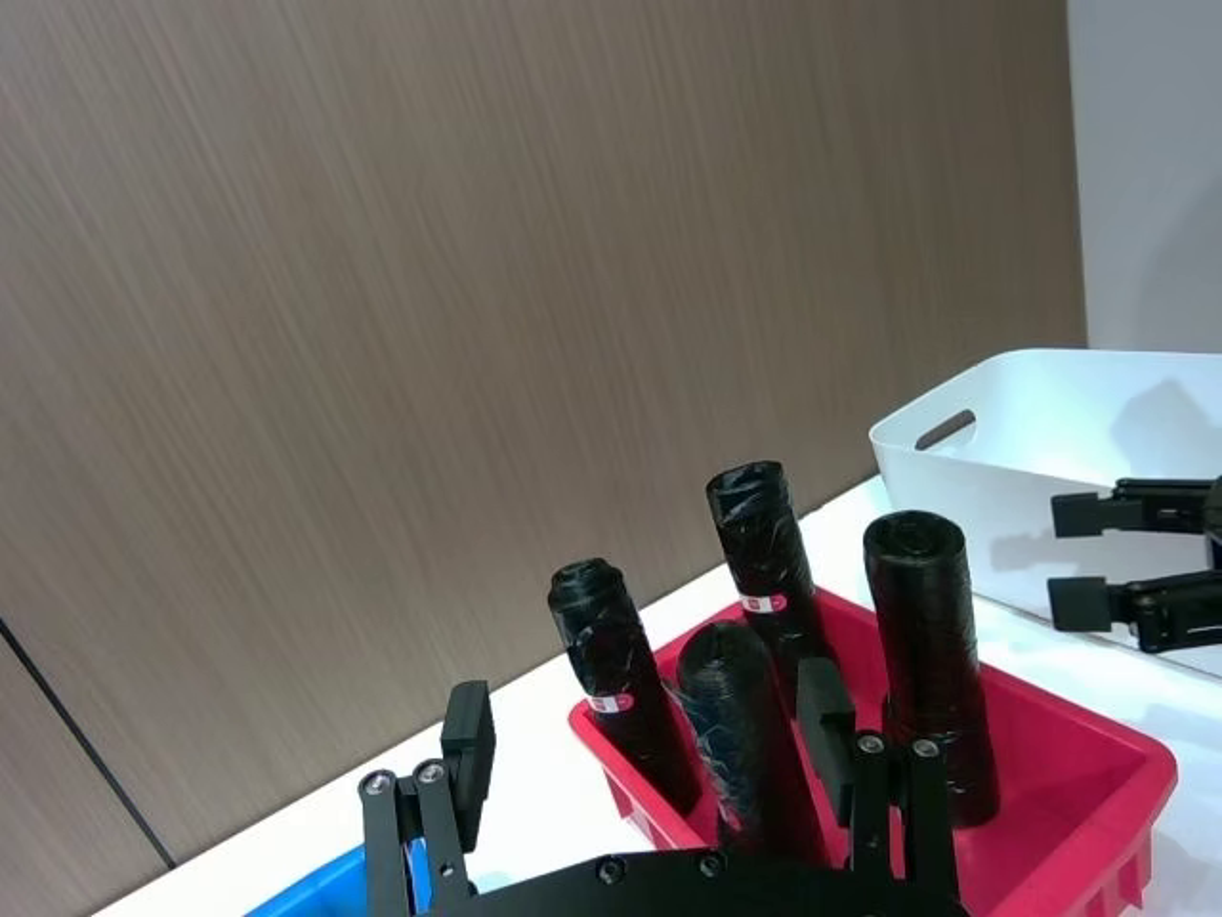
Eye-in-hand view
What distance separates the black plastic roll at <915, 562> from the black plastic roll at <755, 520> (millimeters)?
It's about 115 mm.

